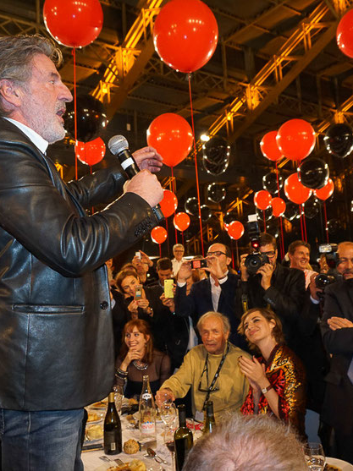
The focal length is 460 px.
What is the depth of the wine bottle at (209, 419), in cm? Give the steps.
Edge pixels: (210, 400), (209, 433)
Physical span ≈ 13.9 cm
Span in the image = sqrt((210 - 209)^2 + (433 - 400)^2) = 33 px
Depth = focal length * physical span / span in the image = 460 * 13.9 / 33 = 193.8 cm
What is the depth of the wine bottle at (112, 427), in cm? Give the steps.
Edge pixels: (112, 391), (112, 455)
Physical span ≈ 29.3 cm
Span in the image = 455 - 391 = 64 px
Depth = focal length * physical span / span in the image = 460 * 29.3 / 64 = 210.6 cm
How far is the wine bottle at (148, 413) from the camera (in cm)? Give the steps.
Edge pixels: (147, 375), (146, 443)
Physical span ≈ 33.0 cm
Span in the image = sqrt((147 - 146)^2 + (443 - 375)^2) = 68 px
Depth = focal length * physical span / span in the image = 460 * 33.0 / 68 = 223.2 cm
